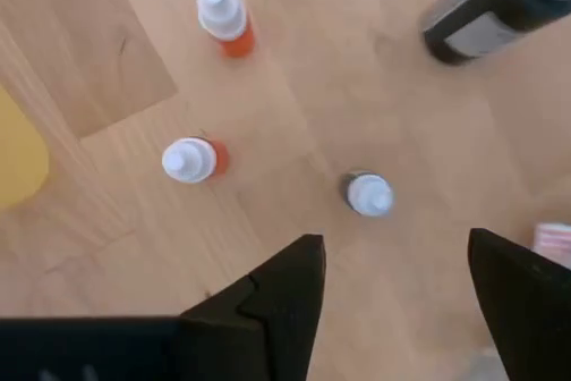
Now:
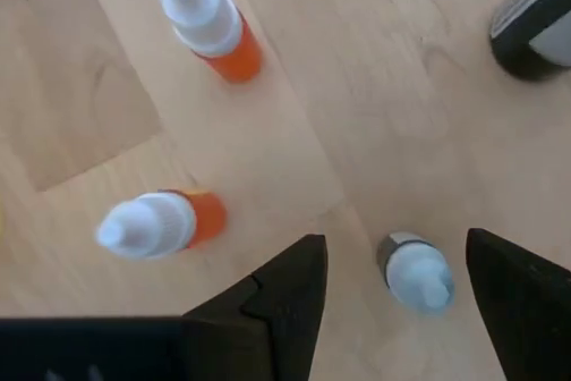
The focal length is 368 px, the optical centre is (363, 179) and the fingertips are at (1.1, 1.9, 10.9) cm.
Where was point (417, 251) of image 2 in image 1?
[368, 178]
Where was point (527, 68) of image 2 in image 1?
[446, 55]
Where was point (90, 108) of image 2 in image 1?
[116, 73]
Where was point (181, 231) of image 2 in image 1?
[209, 166]
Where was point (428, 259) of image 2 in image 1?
[376, 180]
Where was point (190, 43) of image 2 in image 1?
[214, 32]
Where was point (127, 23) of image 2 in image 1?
[142, 5]
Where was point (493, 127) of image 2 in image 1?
[422, 96]
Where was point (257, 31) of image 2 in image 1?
[249, 16]
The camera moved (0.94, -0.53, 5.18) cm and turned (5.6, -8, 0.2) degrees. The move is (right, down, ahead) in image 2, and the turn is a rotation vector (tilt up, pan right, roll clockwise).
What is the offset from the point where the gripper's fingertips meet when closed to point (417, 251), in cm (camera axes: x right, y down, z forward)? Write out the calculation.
Same point in image 1: (368, 178)
Lens distortion: small
With the camera's turn undone = (368, 178) rotated by (-5.6, 8, -0.2) degrees = (420, 214)
Parallax in y = 214 - 251 = -37 px
Pixels from centre = 214 - 179 = 35 px
Depth = (focal length × move down - pixels from centre × move ahead) / parallax = (368 × (-0.53) - 35 × 5.18) / (-37) = (-195.04 - 181.3) / (-37) = -376.34 / (-37) = 10.2 cm
Right of the camera = (x - centre x) × depth / focal length = (417 - 363) × 10.2 / 368 = 1.5 cm
Down from the camera = (y - centre y) × depth / focal length = (251 - 179) × 10.2 / 368 = 2.0 cm
From the fingertips = (right, down, depth) - fingertips = (1.5, 2.0, 10.2) - (1.1, 1.9, 10.9) = (0.4, 0.1, -0.7) cm
Between the fingers? yes
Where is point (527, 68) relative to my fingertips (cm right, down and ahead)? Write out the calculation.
Same point in image 1: (446, 55)
Lens distortion: small
With the camera's turn undone = (446, 55) rotated by (-5.6, 8, -0.2) degrees = (499, 89)
Parallax in x = 499 - 527 = -28 px
Pixels from centre = 499 - 363 = 136 px
Depth = (focal length × move right - pixels from centre × move ahead) / parallax = (368 × 0.94 - 136 × 5.18) / (-28) = (345.92 - 704.48) / (-28) = -358.56 / (-28) = 12.8 cm
Right of the camera = (x - centre x) × depth / focal length = (527 - 363) × 12.8 / 368 = 5.7 cm
Down from the camera = (y - centre y) × depth / focal length = (68 - 179) × 12.8 / 368 = -3.9 cm
From the fingertips = (right, down, depth) - fingertips = (5.7, -3.9, 12.8) - (1.1, 1.9, 10.9) = (4.6, -5.8, 1.9) cm
Between the fingers? no
